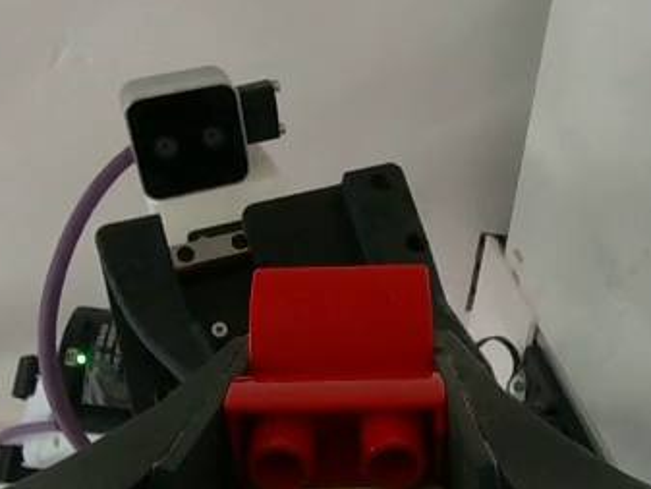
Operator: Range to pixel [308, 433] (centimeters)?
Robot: Looks like 11.2 cm.
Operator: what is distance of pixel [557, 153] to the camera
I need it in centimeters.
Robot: Approximately 59.9 cm.
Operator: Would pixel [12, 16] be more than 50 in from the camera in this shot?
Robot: nope
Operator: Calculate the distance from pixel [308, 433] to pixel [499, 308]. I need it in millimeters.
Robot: About 626 mm, straight-line.
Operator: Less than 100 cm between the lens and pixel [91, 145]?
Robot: yep
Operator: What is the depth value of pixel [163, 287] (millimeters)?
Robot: 244 mm, roughly.
